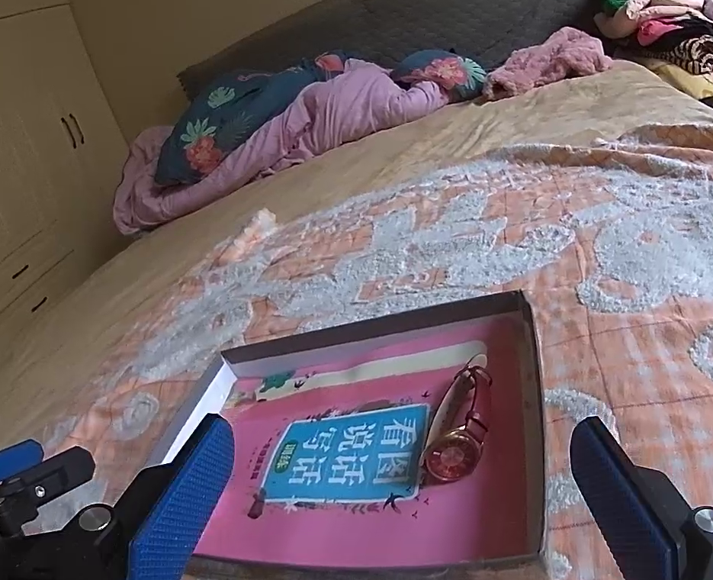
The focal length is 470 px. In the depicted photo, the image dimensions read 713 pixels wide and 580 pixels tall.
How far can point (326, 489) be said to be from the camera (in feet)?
0.974

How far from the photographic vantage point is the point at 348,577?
20.5 cm

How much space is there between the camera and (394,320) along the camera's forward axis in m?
0.395

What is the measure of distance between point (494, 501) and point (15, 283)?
250.7 cm

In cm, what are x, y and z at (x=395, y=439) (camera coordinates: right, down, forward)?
(2.6, 10.4, 31.3)

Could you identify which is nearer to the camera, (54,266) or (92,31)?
(54,266)

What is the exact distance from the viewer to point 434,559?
22.3cm

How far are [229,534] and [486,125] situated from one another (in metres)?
1.020

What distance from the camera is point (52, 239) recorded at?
7.175 feet

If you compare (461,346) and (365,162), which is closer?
(461,346)

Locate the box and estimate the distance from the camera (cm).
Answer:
(376, 323), 40.1 cm

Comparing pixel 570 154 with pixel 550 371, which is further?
pixel 570 154

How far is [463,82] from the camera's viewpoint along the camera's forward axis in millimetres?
1414

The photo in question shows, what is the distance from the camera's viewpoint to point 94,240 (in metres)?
2.446

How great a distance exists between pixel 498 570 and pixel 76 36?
11.197 ft

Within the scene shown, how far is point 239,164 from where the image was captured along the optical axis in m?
1.579

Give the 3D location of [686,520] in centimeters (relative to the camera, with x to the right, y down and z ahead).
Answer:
(5.9, 4.2, 6.1)

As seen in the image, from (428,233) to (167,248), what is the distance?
3.045 ft
